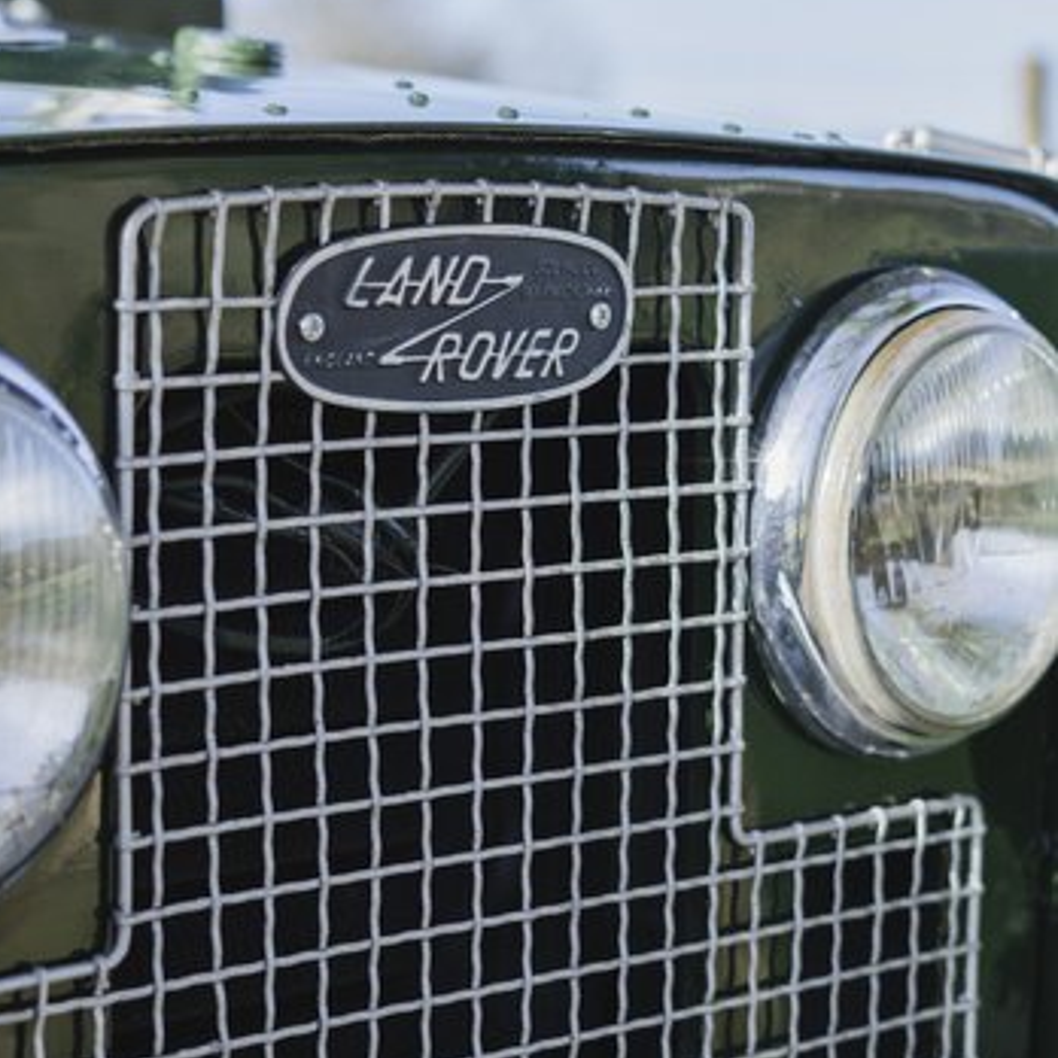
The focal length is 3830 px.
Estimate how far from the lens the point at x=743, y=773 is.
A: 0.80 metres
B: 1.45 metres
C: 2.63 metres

B

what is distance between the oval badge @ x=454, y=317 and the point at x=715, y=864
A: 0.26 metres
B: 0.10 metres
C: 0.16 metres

A

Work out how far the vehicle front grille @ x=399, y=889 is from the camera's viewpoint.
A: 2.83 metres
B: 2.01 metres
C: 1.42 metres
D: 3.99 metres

C

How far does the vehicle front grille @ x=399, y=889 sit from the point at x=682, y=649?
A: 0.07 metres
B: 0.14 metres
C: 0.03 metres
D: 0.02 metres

B

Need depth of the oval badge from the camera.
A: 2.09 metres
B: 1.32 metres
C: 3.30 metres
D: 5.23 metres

B

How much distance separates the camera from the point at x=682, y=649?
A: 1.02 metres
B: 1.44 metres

B

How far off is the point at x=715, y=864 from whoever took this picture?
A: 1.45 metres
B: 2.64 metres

A

